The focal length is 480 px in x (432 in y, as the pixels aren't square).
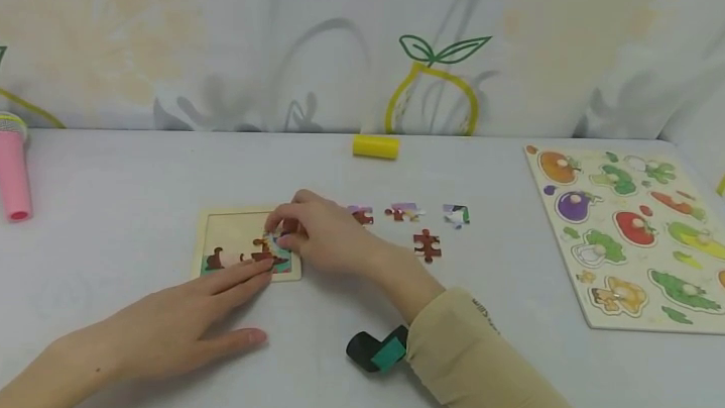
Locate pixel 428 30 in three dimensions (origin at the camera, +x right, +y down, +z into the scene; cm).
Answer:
(8.0, -23.3, 55.2)

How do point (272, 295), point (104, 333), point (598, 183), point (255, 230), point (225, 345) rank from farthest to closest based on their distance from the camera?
point (598, 183)
point (255, 230)
point (272, 295)
point (225, 345)
point (104, 333)

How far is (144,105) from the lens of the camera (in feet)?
1.95

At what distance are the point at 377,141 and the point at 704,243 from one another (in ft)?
1.32

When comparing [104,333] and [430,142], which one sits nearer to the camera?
[104,333]

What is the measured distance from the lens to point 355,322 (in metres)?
0.46

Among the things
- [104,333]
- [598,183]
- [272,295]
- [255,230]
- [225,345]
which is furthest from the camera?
[598,183]

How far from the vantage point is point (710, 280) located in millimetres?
509

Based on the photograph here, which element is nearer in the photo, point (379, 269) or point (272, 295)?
point (379, 269)

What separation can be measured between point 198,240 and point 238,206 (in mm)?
61

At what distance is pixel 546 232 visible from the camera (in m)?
0.55

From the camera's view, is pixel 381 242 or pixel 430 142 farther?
pixel 430 142

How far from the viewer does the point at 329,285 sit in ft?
1.60

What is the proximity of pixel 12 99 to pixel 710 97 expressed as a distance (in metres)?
0.89

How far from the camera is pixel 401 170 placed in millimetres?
606

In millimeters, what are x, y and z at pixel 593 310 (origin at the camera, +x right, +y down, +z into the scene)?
(228, 115, 482)

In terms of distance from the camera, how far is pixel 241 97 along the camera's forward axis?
0.60 m

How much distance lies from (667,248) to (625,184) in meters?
0.10

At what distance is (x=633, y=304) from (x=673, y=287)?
0.06 m

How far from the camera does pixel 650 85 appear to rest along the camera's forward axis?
2.044 feet

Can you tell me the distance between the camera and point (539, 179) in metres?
0.60

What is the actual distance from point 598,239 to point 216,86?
0.50m

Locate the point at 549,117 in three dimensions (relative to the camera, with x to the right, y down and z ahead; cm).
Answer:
(26.5, -13.6, 66.0)
